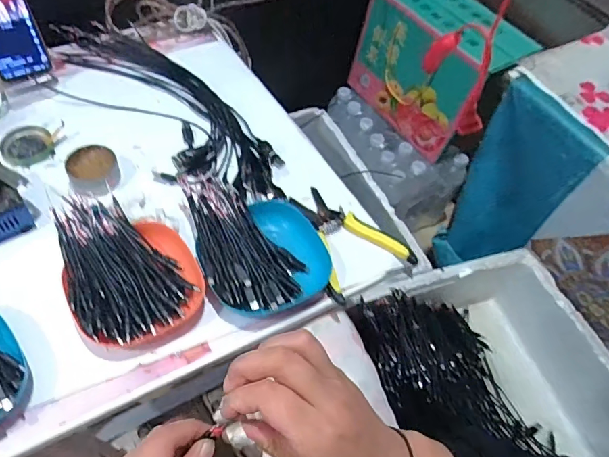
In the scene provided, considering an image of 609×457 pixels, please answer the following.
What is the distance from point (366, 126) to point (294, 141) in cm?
51.2

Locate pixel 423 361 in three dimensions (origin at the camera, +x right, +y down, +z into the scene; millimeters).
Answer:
(183, 213, 702)

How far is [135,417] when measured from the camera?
30.90 inches

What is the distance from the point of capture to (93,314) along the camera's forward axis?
404 mm

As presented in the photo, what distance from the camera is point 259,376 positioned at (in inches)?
9.92

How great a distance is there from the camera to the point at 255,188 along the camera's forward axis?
570 mm

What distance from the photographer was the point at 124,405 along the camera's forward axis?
0.398m

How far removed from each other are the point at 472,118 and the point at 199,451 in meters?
0.488

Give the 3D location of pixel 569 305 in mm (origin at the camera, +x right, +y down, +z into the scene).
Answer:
(447, 139, 808)

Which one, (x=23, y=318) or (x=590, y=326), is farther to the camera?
(x=590, y=326)

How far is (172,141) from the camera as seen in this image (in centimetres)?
61.1

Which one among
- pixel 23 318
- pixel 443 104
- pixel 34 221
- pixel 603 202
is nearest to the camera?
pixel 23 318

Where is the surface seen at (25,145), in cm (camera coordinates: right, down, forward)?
(-37.7, -11.1, 56.7)

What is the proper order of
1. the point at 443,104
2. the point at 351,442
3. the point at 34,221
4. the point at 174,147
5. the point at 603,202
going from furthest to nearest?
the point at 443,104 > the point at 603,202 > the point at 174,147 > the point at 34,221 > the point at 351,442

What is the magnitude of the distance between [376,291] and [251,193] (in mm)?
369

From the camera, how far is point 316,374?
26.0 centimetres

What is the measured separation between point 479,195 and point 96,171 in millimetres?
689

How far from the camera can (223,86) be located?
0.681 metres

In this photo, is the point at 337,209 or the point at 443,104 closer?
the point at 337,209

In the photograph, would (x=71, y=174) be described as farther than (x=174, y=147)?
No

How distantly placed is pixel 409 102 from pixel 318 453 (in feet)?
3.045

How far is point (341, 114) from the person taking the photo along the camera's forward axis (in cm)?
116.6

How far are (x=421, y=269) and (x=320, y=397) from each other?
679 mm
